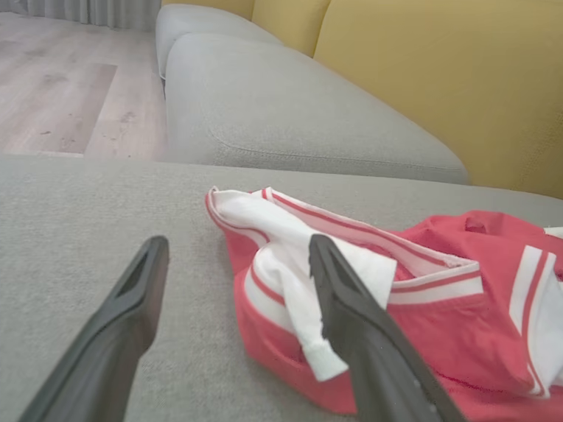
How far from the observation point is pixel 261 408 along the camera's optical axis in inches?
7.06

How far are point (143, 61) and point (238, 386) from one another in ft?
7.99

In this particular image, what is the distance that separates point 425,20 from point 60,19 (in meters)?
3.17

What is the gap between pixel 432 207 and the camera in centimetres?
42.8

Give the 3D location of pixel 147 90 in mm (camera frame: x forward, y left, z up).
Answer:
(1749, 672, 612)

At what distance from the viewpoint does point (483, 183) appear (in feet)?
2.57

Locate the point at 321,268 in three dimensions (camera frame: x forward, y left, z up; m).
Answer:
(0.095, -0.010, -0.015)

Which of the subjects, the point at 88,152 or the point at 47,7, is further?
the point at 47,7

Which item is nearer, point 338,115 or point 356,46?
point 338,115

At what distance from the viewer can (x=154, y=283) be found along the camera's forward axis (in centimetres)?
8.4

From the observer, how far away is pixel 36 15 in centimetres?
281.2

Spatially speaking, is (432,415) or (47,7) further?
(47,7)

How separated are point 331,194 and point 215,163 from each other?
0.25 meters

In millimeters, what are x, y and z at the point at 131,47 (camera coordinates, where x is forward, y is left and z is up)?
(2501, 1085, 1194)

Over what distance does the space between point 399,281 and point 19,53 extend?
7.961ft

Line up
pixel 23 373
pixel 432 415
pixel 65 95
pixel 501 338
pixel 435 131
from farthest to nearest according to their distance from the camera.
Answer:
1. pixel 65 95
2. pixel 435 131
3. pixel 501 338
4. pixel 23 373
5. pixel 432 415

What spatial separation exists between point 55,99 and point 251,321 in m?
1.62

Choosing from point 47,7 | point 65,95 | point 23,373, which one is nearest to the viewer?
point 23,373

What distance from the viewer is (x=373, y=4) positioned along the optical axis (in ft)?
3.93

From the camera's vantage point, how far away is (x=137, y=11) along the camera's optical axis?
3.06 meters

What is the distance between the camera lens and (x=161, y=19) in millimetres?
2004

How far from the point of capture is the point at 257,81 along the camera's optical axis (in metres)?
0.82

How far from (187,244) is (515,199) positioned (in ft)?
1.66
